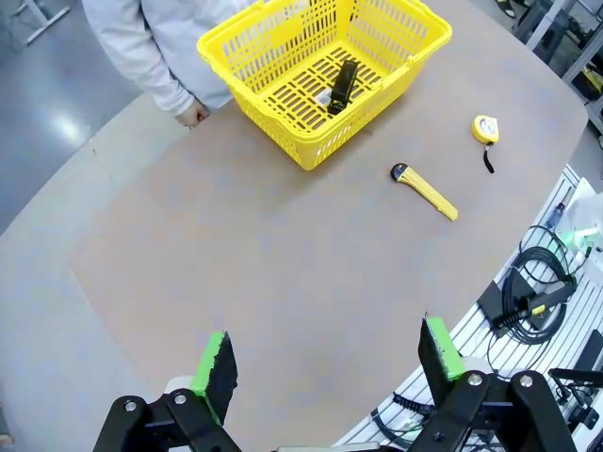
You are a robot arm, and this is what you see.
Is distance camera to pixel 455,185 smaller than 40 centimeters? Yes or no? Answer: No.
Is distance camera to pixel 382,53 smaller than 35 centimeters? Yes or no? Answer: No.
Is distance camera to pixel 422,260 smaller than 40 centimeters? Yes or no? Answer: No.
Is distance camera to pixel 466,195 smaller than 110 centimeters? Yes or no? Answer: Yes.
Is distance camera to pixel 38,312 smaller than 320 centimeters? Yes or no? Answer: Yes.
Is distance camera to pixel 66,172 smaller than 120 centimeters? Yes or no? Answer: No.
